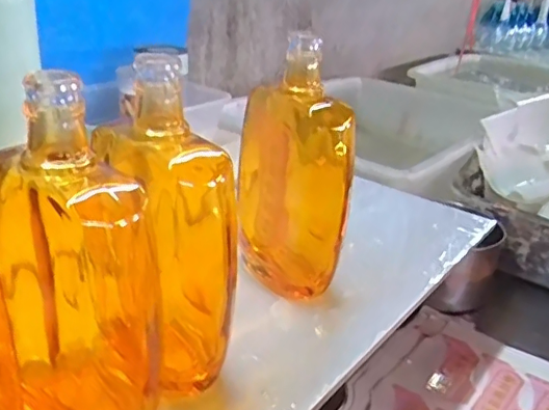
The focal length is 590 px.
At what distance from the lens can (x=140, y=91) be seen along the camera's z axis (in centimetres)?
31.1

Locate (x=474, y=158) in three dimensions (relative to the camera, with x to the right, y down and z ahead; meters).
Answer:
(0.304, -0.071, 0.889)

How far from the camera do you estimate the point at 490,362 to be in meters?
0.603

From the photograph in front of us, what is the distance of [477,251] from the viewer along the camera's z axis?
659 millimetres

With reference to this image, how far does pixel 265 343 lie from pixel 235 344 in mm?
23

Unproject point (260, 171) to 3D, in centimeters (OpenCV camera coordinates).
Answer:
(-1.1, -2.6, 45.5)

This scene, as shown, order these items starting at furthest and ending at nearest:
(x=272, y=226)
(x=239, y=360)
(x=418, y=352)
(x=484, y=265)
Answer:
1. (x=484, y=265)
2. (x=418, y=352)
3. (x=272, y=226)
4. (x=239, y=360)

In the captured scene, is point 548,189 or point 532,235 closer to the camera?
point 532,235

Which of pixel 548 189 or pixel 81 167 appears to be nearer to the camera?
pixel 81 167

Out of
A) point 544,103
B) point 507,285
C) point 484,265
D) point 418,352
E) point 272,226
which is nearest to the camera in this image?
point 272,226

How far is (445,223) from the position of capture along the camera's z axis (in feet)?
2.052

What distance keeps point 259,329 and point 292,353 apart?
0.102 feet

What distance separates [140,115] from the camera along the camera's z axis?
1.037 ft

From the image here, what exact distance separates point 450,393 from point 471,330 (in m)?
0.115

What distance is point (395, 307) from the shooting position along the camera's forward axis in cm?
47.3

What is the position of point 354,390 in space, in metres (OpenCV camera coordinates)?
(0.074, 0.174, 0.548)

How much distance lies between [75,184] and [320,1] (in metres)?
0.880

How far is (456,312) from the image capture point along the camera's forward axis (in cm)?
69.1

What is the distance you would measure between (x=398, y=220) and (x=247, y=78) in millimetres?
481

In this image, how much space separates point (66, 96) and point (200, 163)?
0.285 ft

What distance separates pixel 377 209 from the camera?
0.625 meters

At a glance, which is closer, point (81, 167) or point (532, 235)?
point (81, 167)

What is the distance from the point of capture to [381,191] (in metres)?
0.680
